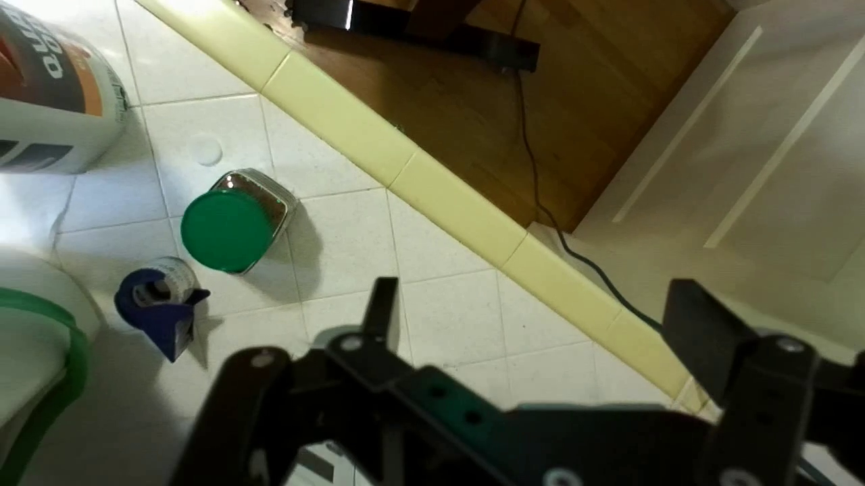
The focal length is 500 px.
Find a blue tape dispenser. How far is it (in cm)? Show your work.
Pixel: (157, 295)
Edge pixels: (133, 272), (192, 325)
Span in pixels = sqrt((192 - 133)^2 + (325 - 272)^2) = 79 px
Real span ≈ 7.9 cm
Distance = focal length * real span / span in pixels = 500 * 7.9 / 79 = 50.0 cm
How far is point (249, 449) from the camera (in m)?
0.083
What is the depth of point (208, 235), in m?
0.408
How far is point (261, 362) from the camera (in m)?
0.105
